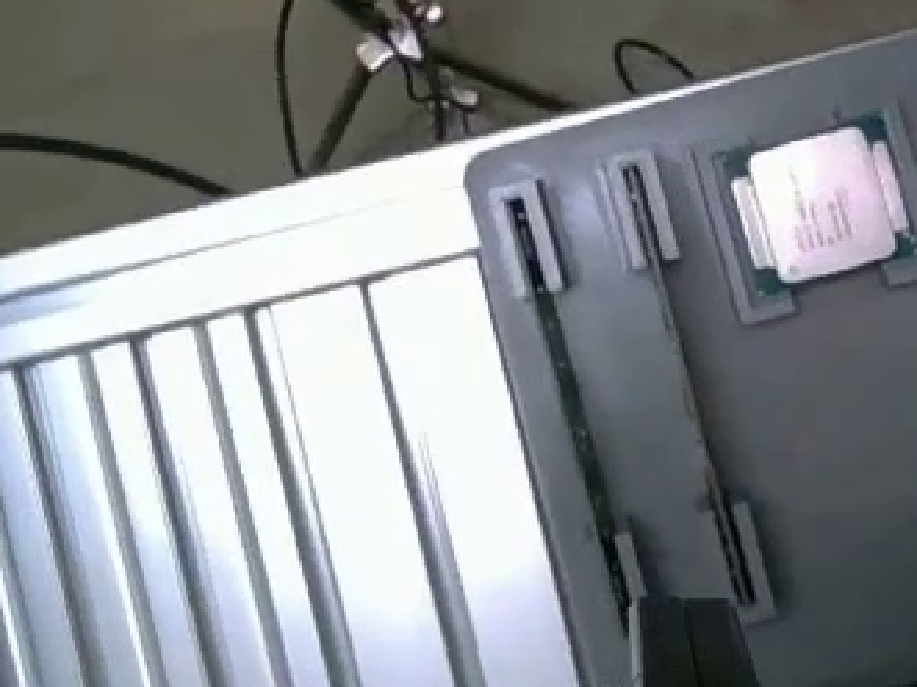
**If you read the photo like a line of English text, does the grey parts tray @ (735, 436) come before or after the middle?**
after

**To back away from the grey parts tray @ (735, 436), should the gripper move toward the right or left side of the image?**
left

